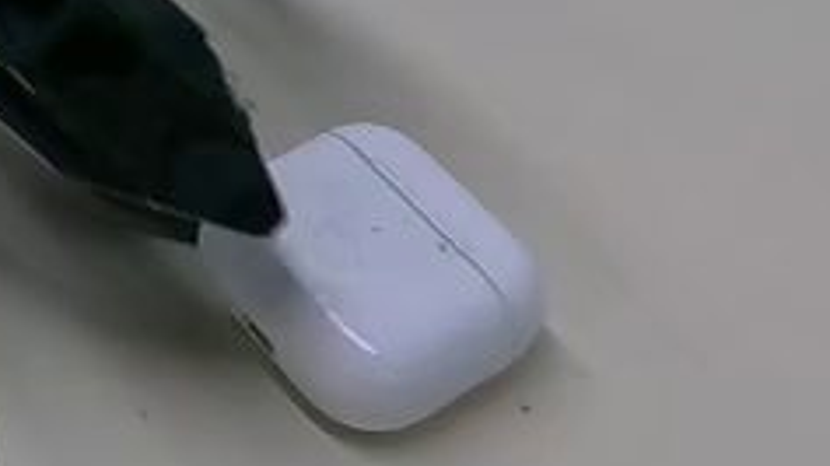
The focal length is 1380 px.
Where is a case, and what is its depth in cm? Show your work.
Pixel: (386, 282)
Edge pixels: (280, 374), (464, 190)
Apparent size = √((464 - 280)² + (374 - 190)²) = 260 px
Actual size ≈ 4.5 cm
Distance from the camera = focal length · actual size / apparent size = 1380 · 4.5 / 260 = 23.9 cm
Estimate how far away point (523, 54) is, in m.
0.29
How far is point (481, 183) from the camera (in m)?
0.26
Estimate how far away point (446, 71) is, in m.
0.28
